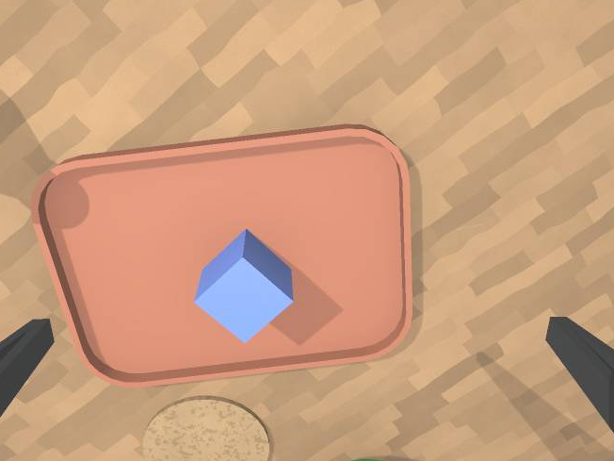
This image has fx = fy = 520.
Between the coaster at (205, 442) and the block at (245, 287), the one that lies farther from the camera is the coaster.
Between the surface at (561, 451) and the surface at (125, 210), the one that lies farther from the camera is the surface at (561, 451).
Between the tray at (188, 210) and the surface at (180, 408), the one that lies farther from the camera is the surface at (180, 408).
Between the surface at (548, 300) and the surface at (162, 105), the one that lies farther from the camera is the surface at (548, 300).
By my estimate, the surface at (99, 161) is 27.3 cm from the camera.
In this image, the depth of the surface at (152, 16) is roughly 25.7 cm.
Going straight from the surface at (162, 105) to the block at (245, 287) covers 10.7 cm.
